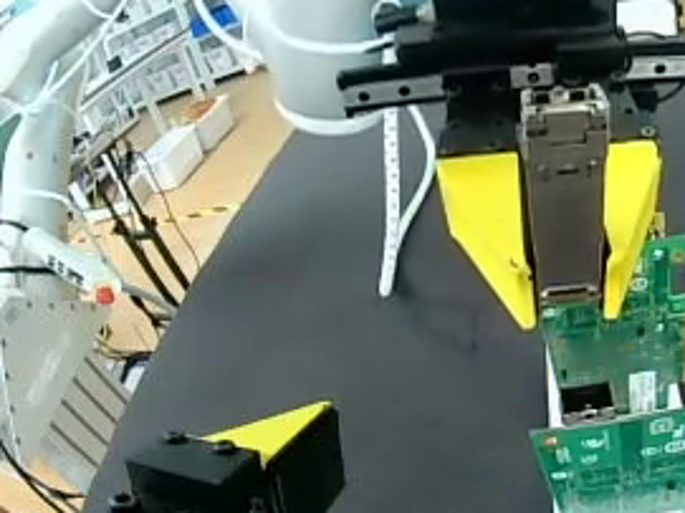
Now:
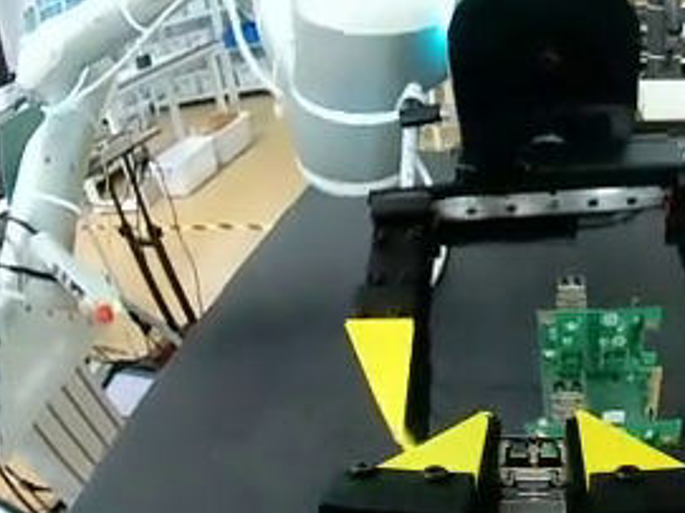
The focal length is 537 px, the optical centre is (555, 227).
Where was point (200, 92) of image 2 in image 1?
[175, 86]
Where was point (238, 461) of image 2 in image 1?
[253, 397]
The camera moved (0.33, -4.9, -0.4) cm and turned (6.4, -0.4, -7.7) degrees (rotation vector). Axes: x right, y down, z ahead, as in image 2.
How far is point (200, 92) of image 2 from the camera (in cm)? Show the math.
Same point in image 1: (175, 86)
Lens distortion: too large to triangulate
Depth ≈ 406.6 cm
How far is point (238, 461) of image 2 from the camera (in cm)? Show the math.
Same point in image 1: (253, 397)
Lens distortion: too large to triangulate
Depth ≈ 34.2 cm
